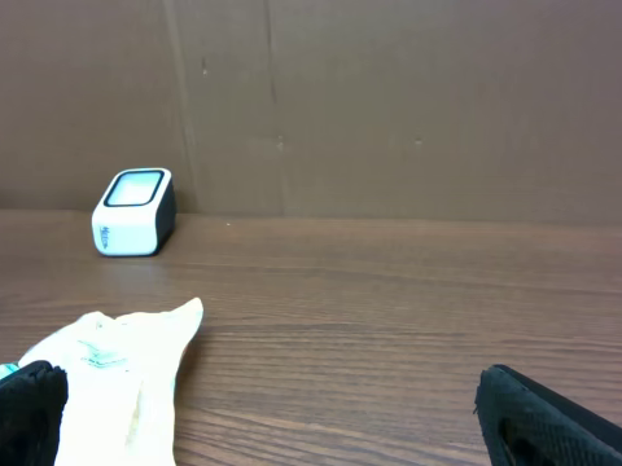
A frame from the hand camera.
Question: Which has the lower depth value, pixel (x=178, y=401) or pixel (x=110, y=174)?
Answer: pixel (x=178, y=401)

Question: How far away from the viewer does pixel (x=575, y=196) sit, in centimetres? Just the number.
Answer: 56.6

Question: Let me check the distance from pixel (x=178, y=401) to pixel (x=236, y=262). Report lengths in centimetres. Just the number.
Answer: 22.4

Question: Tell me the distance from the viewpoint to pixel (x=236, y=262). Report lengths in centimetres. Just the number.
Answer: 52.7

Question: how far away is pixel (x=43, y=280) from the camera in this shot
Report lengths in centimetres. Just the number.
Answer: 50.6

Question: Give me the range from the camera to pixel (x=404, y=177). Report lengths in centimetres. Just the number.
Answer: 59.7

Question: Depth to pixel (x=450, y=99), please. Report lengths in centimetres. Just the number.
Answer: 54.4

